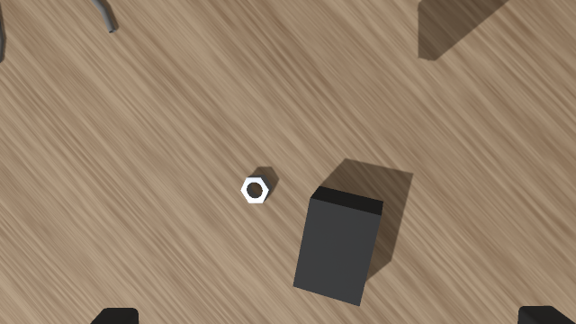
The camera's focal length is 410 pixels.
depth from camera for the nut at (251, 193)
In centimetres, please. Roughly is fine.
It's about 21 cm away.
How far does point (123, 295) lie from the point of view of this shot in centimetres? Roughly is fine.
About 25 cm from the camera.
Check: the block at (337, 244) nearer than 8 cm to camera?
Nope
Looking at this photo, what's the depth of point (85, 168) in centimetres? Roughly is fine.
About 24 cm.
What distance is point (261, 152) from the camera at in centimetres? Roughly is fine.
It's about 21 cm away.
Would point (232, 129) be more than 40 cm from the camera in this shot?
Nope
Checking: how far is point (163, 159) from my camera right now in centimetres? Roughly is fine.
About 22 cm.
